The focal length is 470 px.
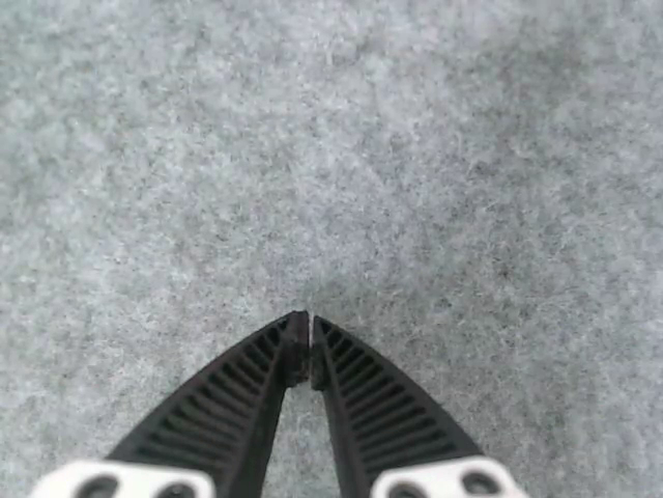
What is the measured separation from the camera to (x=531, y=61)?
0.148 meters

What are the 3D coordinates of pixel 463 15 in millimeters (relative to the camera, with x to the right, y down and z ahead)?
(39, -75, 150)

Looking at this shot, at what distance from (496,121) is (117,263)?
12.3 cm

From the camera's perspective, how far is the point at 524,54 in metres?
0.148

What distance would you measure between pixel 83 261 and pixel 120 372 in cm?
3.5

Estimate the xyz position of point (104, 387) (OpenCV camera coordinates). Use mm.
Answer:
(-69, 40, 136)

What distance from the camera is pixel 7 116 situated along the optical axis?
0.145 m

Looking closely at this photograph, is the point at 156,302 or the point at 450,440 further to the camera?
the point at 156,302

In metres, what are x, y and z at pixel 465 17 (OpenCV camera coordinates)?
(0.040, -0.074, 0.150)

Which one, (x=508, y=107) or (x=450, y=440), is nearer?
(x=450, y=440)

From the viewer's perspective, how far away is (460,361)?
0.138 meters

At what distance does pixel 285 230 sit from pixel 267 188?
0.014 m

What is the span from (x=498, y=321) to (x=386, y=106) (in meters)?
0.074

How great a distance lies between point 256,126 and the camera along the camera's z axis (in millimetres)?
145

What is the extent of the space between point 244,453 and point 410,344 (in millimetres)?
70

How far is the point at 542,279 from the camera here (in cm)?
14.0

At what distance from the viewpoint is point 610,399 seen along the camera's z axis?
137 mm

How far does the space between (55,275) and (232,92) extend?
3.01 inches

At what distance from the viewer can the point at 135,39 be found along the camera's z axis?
0.148 m

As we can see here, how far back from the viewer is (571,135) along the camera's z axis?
146mm

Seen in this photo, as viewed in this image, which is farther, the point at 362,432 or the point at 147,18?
the point at 147,18
